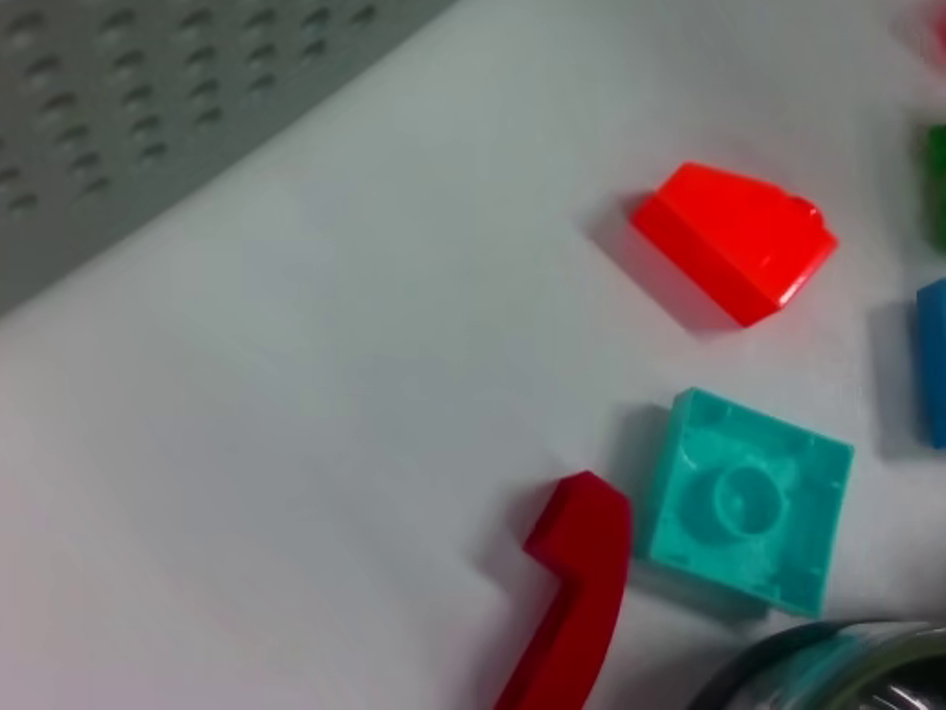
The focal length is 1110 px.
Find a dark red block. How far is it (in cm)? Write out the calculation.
Pixel: (750, 241)
Endpoints: (677, 173), (800, 286)
Span in pixels = √((800 - 677)² + (286 - 173)²) = 167 px
Physical span ≈ 3.1 cm
Distance = focal length · physical span / span in pixels = 1110 · 3.1 / 167 = 20.6 cm
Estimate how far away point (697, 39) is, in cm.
23.5
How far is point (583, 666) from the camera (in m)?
0.19
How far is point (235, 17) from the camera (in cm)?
15.1
